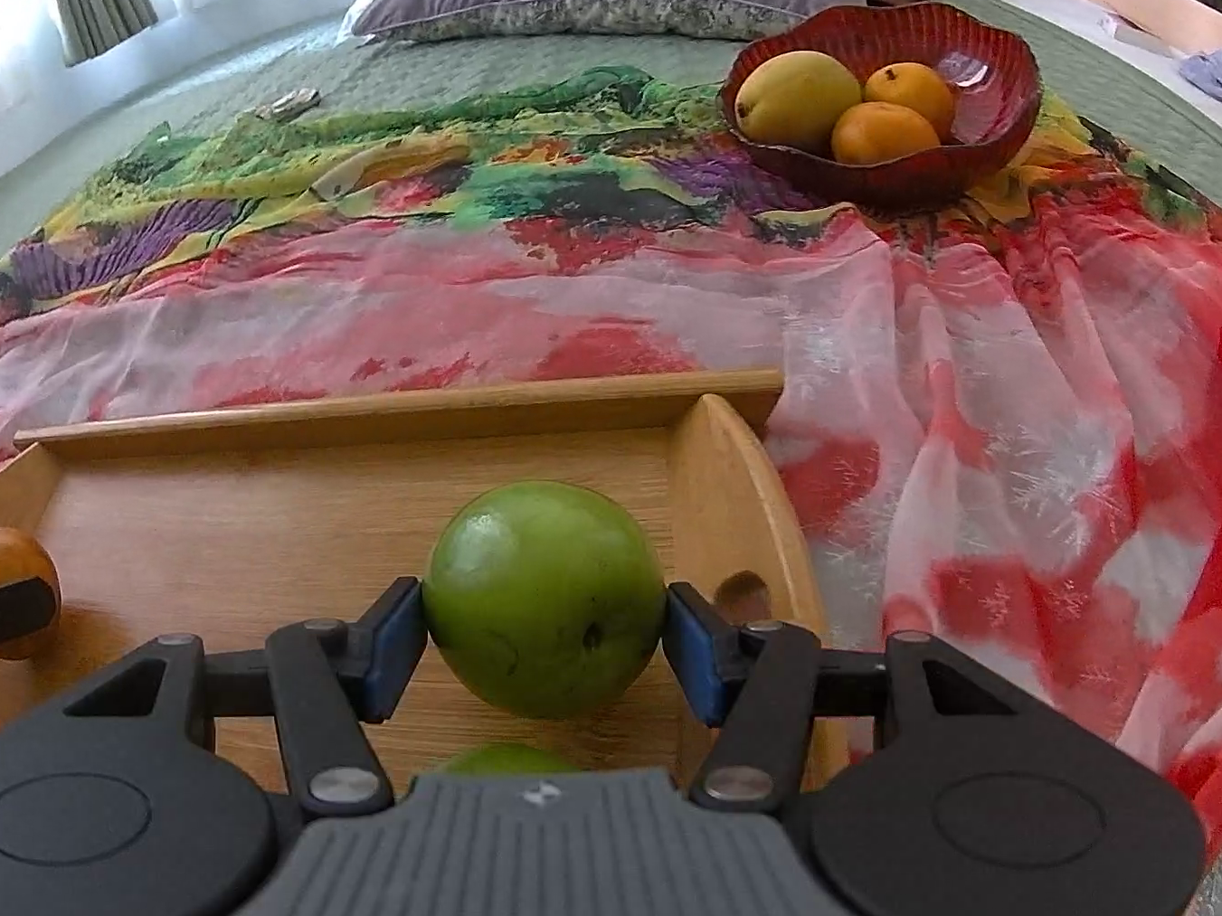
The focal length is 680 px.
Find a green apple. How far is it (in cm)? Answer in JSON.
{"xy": [544, 580], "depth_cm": 11.6}
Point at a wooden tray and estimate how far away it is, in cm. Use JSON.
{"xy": [238, 524], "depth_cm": 24.1}
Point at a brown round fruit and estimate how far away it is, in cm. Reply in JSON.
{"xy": [2, 556], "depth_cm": 18.4}
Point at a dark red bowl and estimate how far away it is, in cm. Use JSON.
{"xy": [992, 70], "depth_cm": 31.3}
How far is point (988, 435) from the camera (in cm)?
20.9
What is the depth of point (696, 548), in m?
0.196
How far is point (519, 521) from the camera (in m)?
0.124
